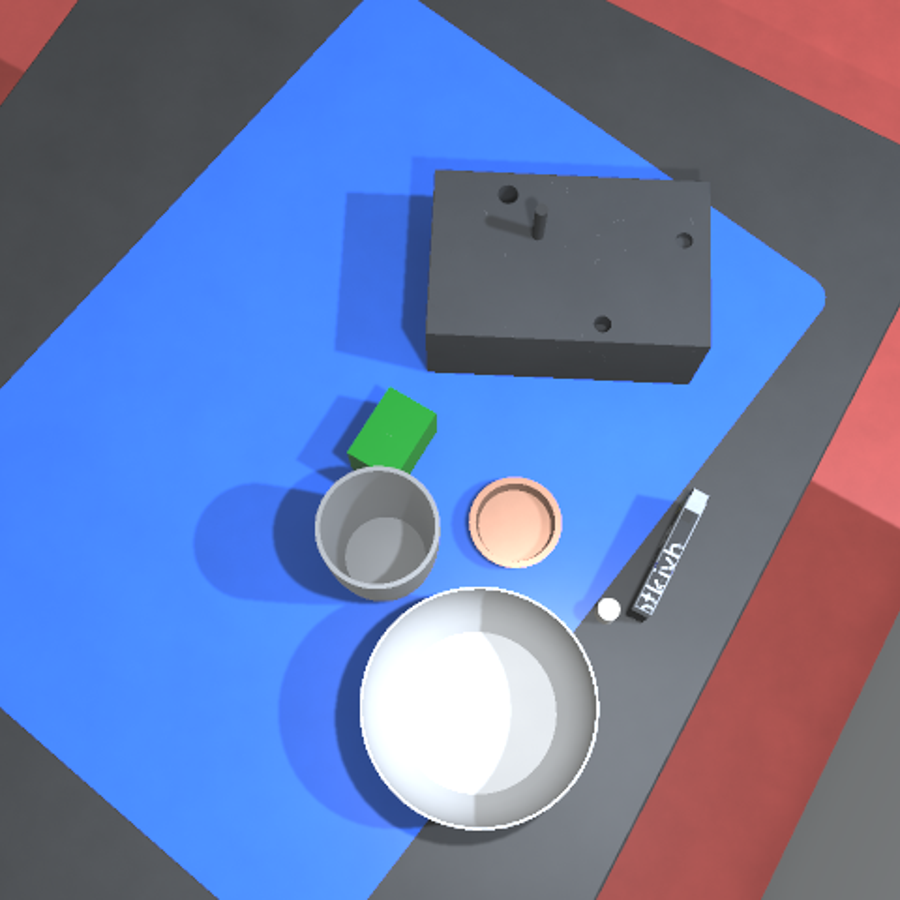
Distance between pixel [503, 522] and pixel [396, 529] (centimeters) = 7
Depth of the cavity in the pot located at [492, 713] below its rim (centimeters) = 7
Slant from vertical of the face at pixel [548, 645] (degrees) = 24
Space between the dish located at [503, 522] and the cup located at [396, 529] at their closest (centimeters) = 3
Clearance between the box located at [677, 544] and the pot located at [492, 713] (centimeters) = 5
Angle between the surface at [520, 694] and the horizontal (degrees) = 0
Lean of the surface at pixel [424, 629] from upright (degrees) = 23
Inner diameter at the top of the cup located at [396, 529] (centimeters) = 7
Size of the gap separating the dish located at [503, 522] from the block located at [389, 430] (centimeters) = 5
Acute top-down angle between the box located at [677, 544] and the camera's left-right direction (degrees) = 62
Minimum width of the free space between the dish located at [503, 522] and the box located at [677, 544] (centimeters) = 6
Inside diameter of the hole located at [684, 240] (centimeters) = 1
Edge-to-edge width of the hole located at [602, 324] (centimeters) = 1
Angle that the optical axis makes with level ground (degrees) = 75
